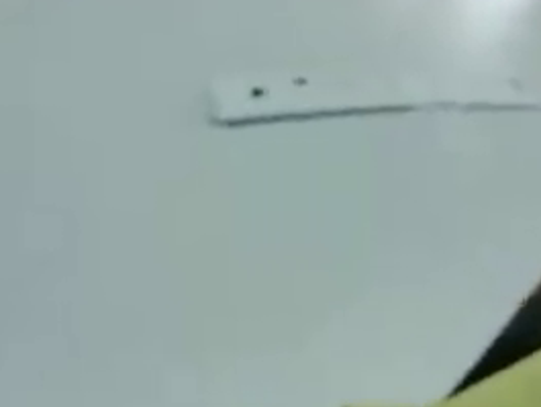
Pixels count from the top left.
**Question:** Does the flat white strip located at (372, 93) appear closer to the camera than the white table located at (84, 254) in this picture? Return a boolean.
**Answer:** False

**Question:** Estimate the camera's range to pixel (162, 301). In centimetres, please. Round it. Number only.
**Answer:** 16

**Question:** Check whether the distance from the camera to pixel (280, 66) exceeds 70 cm. Return a boolean.
**Answer:** False

